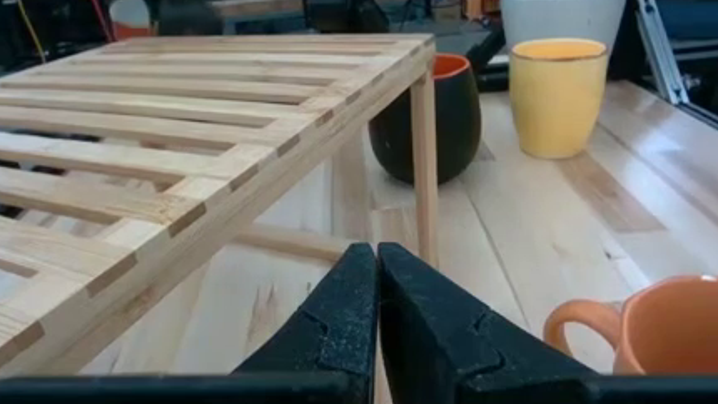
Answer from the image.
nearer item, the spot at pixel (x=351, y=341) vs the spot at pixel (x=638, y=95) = The spot at pixel (x=351, y=341).
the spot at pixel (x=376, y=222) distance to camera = 48 centimetres.
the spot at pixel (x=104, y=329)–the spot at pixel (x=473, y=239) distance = 35 centimetres.
